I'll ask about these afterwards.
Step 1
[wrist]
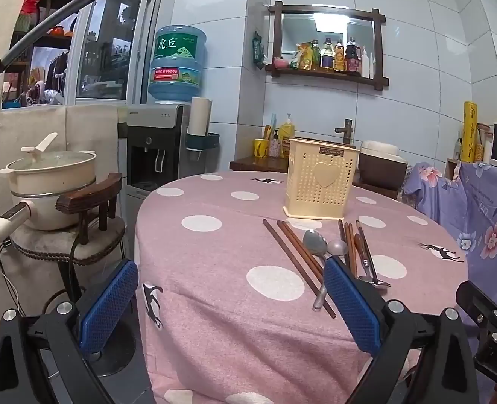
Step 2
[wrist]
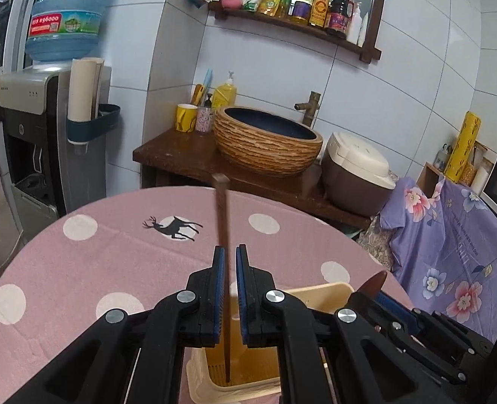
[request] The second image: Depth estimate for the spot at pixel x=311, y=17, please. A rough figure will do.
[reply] 27 inches
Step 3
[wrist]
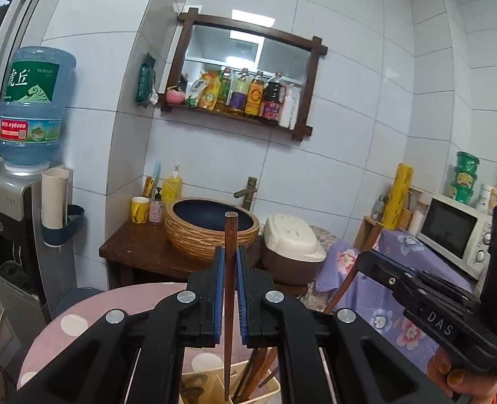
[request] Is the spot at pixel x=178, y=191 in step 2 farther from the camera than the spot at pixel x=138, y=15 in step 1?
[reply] no
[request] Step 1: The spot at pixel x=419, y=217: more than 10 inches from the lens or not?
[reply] yes
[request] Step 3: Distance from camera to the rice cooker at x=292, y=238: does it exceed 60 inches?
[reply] no
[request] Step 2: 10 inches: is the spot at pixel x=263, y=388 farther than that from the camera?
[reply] no
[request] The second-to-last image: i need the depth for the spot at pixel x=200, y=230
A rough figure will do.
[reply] 17 inches
